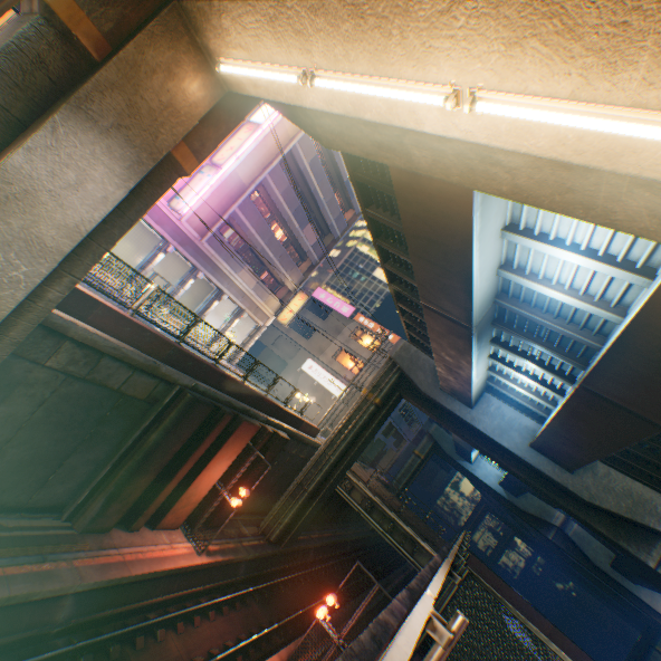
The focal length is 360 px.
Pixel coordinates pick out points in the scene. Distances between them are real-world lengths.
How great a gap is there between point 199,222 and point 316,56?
19.6 meters

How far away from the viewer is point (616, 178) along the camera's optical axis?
423 cm

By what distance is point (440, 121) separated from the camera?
4.37 m

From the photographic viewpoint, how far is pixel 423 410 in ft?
78.1

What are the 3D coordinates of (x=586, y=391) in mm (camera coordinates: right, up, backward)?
(7420, -1768, -10577)

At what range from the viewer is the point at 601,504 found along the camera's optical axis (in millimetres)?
17317

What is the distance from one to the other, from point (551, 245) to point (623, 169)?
5916mm

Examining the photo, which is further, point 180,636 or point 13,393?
point 180,636

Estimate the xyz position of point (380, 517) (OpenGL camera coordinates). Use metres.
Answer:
(3.33, -12.71, -24.38)

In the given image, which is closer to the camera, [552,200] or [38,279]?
[552,200]

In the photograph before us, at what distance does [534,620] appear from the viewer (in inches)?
858

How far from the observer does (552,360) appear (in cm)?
1384

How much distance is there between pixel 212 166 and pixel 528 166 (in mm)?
19449

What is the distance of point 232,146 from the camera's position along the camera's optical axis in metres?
20.5

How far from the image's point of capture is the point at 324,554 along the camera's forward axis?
29.5m

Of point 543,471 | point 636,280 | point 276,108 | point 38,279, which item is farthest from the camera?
point 543,471

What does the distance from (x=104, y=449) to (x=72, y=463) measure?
0.98 metres

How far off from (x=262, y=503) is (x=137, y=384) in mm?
15285

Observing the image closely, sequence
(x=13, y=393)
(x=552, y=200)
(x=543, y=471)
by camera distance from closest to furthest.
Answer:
(x=552, y=200) < (x=13, y=393) < (x=543, y=471)

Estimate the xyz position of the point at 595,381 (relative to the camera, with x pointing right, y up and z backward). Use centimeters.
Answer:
(712, -137, -981)

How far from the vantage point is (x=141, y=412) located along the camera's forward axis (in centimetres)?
1274

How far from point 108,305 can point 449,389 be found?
17.6 metres

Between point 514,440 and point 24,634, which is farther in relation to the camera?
point 514,440
